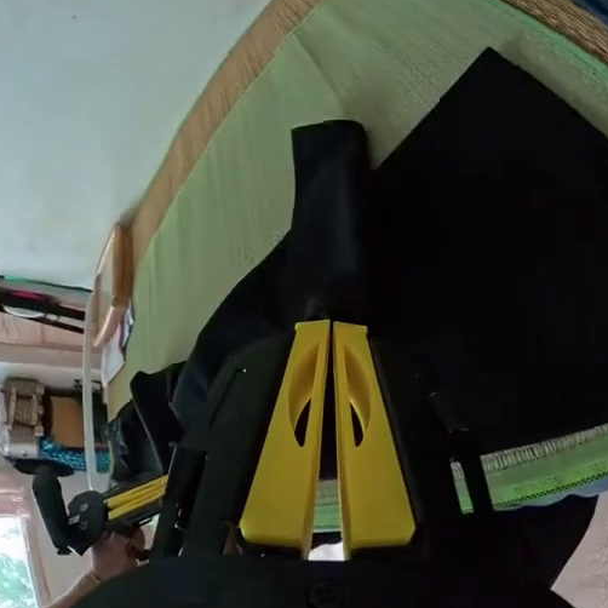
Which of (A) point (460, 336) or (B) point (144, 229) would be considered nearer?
(A) point (460, 336)

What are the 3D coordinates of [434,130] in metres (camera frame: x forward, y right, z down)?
(0.305, 0.126, -0.175)

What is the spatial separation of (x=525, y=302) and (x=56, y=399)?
3328 millimetres

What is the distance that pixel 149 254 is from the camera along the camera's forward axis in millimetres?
989

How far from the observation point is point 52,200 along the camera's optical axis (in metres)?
1.087

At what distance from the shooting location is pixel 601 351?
17.6cm

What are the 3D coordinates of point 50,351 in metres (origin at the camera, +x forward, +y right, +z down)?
(2.256, -1.983, 0.323)

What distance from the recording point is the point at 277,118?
1.823 ft

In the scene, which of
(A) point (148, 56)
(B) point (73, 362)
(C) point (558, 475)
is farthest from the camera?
(B) point (73, 362)

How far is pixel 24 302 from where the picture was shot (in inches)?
54.66

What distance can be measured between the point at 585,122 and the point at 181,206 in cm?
84.2

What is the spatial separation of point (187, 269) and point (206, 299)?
14.0 cm

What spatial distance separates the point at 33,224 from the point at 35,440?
1.967 m

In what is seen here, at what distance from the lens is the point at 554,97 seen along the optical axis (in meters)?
0.219

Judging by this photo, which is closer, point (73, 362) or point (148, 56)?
point (148, 56)

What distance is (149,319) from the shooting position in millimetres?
887

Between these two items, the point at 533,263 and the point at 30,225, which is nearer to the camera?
the point at 533,263

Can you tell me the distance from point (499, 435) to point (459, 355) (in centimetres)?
7.1

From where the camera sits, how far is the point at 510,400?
0.719ft

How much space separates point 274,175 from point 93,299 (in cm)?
125.8

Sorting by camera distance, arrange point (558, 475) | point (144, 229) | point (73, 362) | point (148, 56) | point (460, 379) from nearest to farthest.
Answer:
1. point (558, 475)
2. point (460, 379)
3. point (148, 56)
4. point (144, 229)
5. point (73, 362)

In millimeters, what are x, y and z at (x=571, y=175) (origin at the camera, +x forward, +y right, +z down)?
(204, 201, -104)

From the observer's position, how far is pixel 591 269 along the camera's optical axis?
18.8 cm
